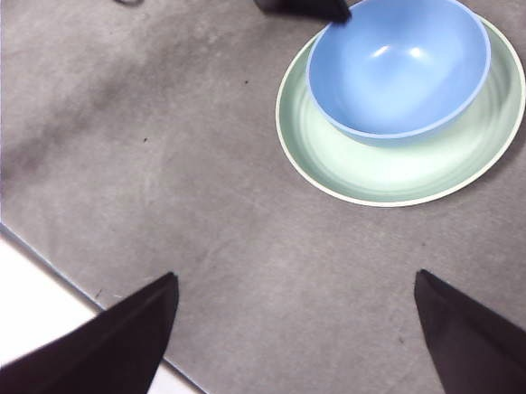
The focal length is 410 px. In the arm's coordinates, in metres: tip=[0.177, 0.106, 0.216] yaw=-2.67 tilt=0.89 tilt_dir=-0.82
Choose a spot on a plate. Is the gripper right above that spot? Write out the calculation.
Plate: at (386, 176)
Spot straight below the gripper: (384, 349)
Offset right in the picture ≈ 0.014 m
Offset up in the picture ≈ 0.130 m
Picture right, in the arm's axes = (cos(yaw), sin(yaw)) = (cos(-2.67), sin(-2.67)) = (-0.891, -0.454)
Picture up, in the arm's axes = (-sin(yaw), cos(yaw)) = (0.454, -0.891)
Move = offset right × picture right + offset up × picture up = 0.014 × (-0.891, -0.454) + 0.130 × (0.454, -0.891) = (0.047, -0.122) m
New position = tip + move = (0.177, 0.106) + (0.047, -0.122) = (0.224, -0.016) m
Length of the move = √(0.047² + (-0.122)²) = 0.131 m
Lined up (within 0.02 m)? 0.131 ≥ 0.02, so no
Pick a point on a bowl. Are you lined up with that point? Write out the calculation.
Bowl: at (394, 72)
Spot straight below the gripper: (384, 349)
Offset right in the picture ≈ 0.032 m
Offset up in the picture ≈ 0.232 m
Picture right, in the arm's axes = (cos(yaw), sin(yaw)) = (cos(-2.67), sin(-2.67)) = (-0.891, -0.454)
Picture up, in the arm's axes = (-sin(yaw), cos(yaw)) = (0.454, -0.891)
Move = offset right × picture right + offset up × picture up = 0.032 × (-0.891, -0.454) + 0.232 × (0.454, -0.891) = (0.077, -0.221) m
New position = tip + move = (0.177, 0.106) + (0.077, -0.221) = (0.254, -0.115) m
Length of the move = √(0.077² + (-0.221)²) = 0.234 m
Lined up (within 0.02 m)? 0.234 ≥ 0.02, so no
